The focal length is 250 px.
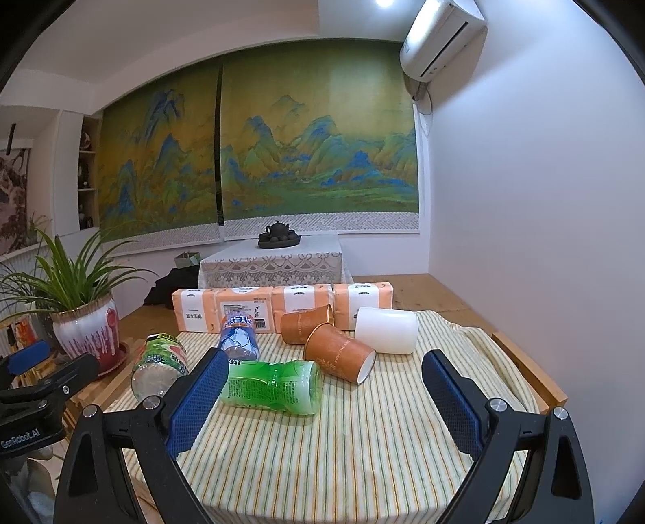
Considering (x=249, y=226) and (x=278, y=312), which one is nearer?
(x=278, y=312)

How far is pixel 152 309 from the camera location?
135.2cm

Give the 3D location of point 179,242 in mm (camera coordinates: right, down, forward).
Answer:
(-1152, -178, 1797)

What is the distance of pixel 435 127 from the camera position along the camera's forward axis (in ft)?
4.69

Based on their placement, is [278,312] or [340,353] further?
[278,312]

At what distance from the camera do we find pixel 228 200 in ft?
5.73

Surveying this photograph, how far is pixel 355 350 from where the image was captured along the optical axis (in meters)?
0.31

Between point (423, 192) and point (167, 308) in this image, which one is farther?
point (423, 192)

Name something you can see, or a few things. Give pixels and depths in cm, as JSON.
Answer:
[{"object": "striped tablecloth", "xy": [343, 445], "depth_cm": 21.2}, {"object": "white cup", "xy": [387, 330], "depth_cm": 35.5}]

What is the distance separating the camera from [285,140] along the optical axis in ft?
5.38

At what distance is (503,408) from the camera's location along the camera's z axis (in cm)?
5.4

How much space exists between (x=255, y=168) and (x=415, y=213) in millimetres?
1215

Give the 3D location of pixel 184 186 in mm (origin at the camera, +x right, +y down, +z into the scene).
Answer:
(-1085, -609, 1700)

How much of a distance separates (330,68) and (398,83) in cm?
52.3

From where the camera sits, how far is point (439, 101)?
128.9 cm

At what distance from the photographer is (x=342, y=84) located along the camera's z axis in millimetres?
1523

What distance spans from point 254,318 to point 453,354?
36.3 cm

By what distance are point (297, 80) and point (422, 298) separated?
1.76m
